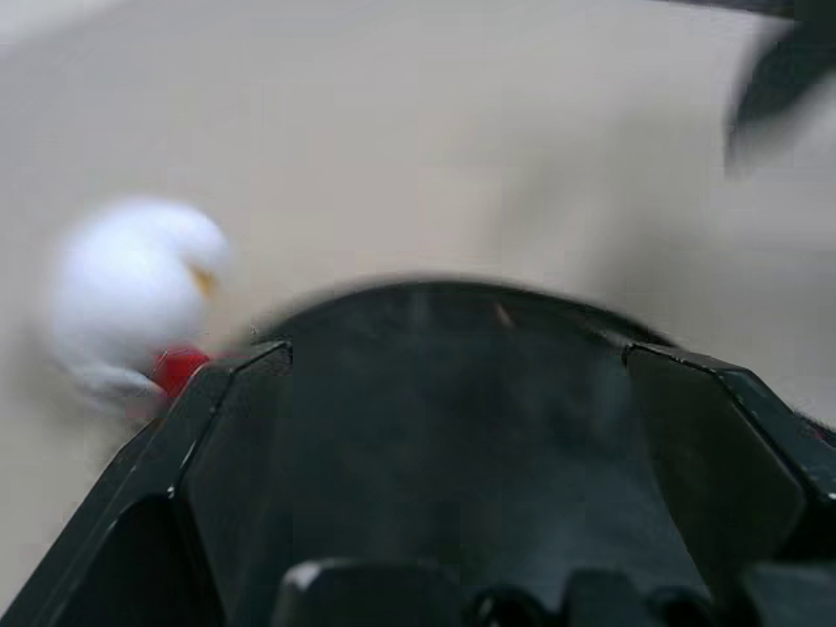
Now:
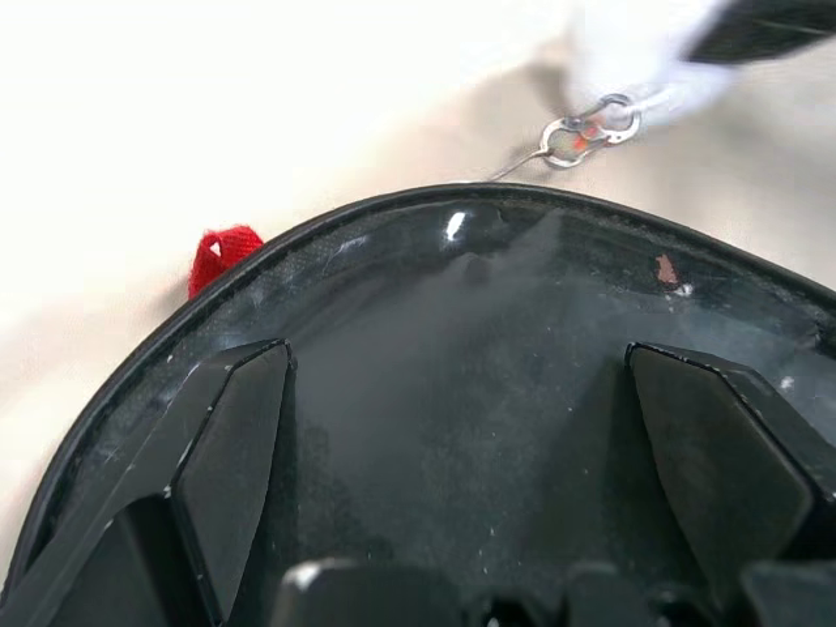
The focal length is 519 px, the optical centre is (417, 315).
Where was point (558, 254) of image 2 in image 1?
[425, 332]
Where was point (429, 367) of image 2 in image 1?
[357, 419]
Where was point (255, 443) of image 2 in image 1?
on the gripper
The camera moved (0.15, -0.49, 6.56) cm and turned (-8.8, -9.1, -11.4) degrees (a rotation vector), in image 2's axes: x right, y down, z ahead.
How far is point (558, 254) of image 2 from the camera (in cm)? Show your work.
In image 1: (425, 332)
Lens distortion: small
Without the rotation = (425, 332) rotated by (8.8, 9.1, 11.4) degrees = (513, 262)
Parallax in x = 513 − 558 = -45 px
Pixels from centre = 513 − 417 = 96 px
Depth = (focal length × move right − pixels from centre × move ahead) ÷ parallax = (519 × 0.15 − 96 × 6.56) ÷ (-45) = (77.85 − 629.76) ÷ (-45) = -551.91 ÷ (-45) = 12.3 cm
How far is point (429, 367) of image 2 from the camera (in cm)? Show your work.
In image 1: (357, 419)
Lens distortion: small
Without the rotation = (357, 419) rotated by (8.8, 9.1, 11.4) degrees = (429, 332)
Parallax in y = 332 − 367 = -35 px
Pixels from centre = 332 − 315 = 17 px
Depth = (focal length × move down − pixels from centre × move ahead) ÷ parallax = (519 × (-0.49) − 17 × 6.56) ÷ (-35) = (-254.31 − 111.52) ÷ (-35) = -365.83 ÷ (-35) = 10.5 cm
